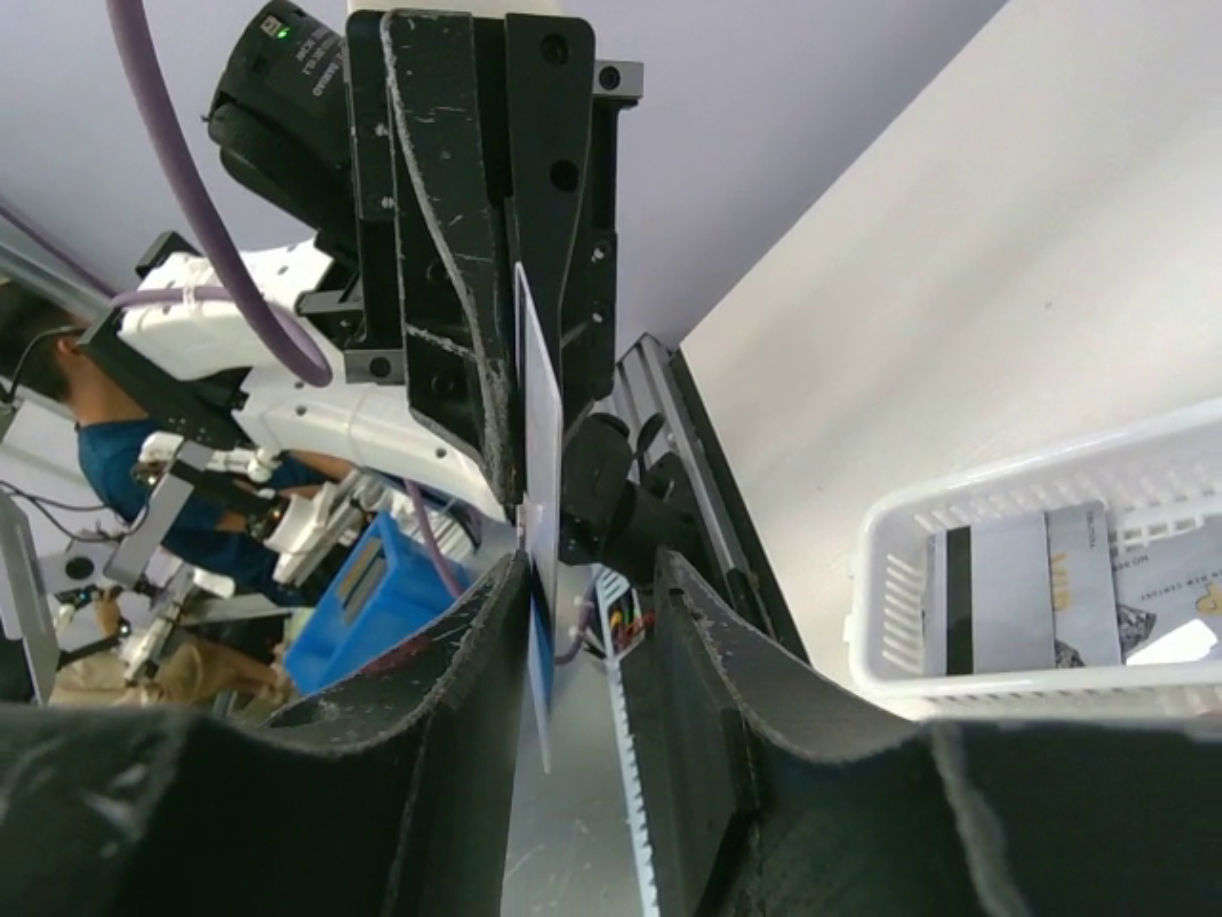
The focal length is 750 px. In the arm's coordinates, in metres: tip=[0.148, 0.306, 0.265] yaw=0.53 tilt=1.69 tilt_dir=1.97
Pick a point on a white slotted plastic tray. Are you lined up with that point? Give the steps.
White slotted plastic tray: at (1156, 469)
Where the gripper would land, going straight down: (1116, 891)
Gap right in the picture ≈ 0.095 m
Gap up in the picture ≈ 0.138 m
Picture right, in the arm's axes = (cos(yaw), sin(yaw)) = (cos(0.53), sin(0.53)) = (0.863, 0.506)
Picture up, in the arm's axes = (-sin(yaw), cos(yaw)) = (-0.506, 0.863)
Move = gap right * picture right + gap up * picture up = 0.095 * (0.863, 0.506) + 0.138 * (-0.506, 0.863) = (0.012, 0.167) m
Target = tip + move = (0.148, 0.306) + (0.012, 0.167) = (0.160, 0.473) m
Length of the move = sqrt(0.012^2 + 0.167^2) = 0.167 m
Lined up (within 0.02 m)? 0.167 >= 0.02, so no
